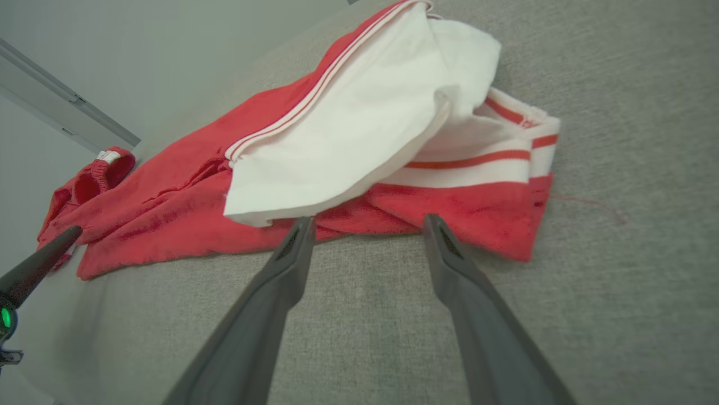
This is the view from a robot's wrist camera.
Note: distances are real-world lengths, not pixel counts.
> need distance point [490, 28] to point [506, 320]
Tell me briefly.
Straight-line distance, point [490, 28] to point [506, 320]: 18.4 cm.
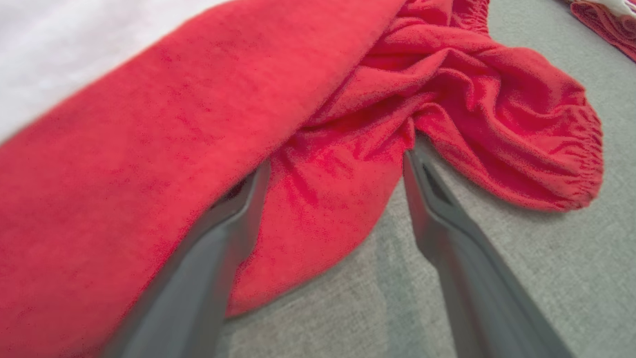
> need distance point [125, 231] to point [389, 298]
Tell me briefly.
Straight-line distance, point [125, 231] to point [389, 298]: 7.8 cm.
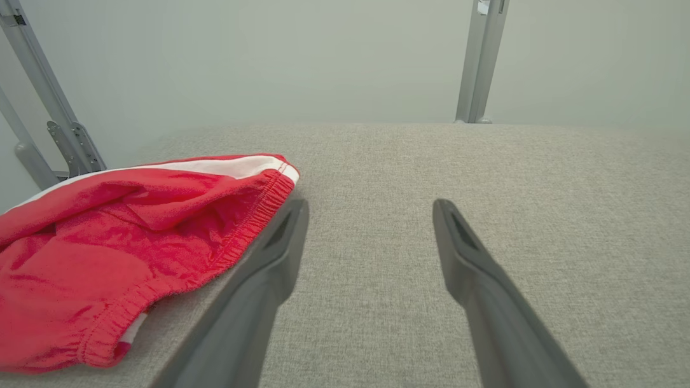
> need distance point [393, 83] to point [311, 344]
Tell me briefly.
Straight-line distance, point [393, 83] to point [311, 344]: 63.2 cm.
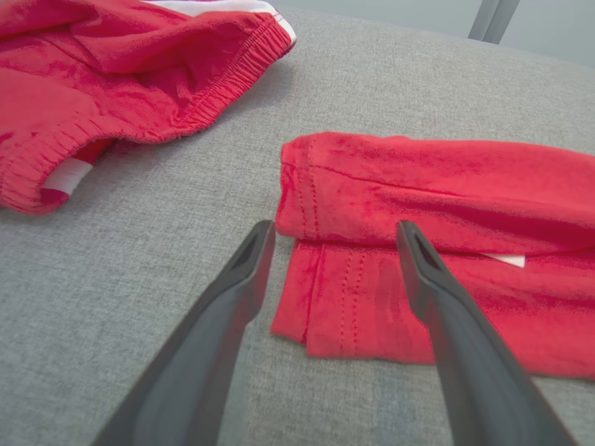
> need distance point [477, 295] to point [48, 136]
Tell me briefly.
Straight-line distance, point [477, 295] to point [48, 136]: 17.9 cm.
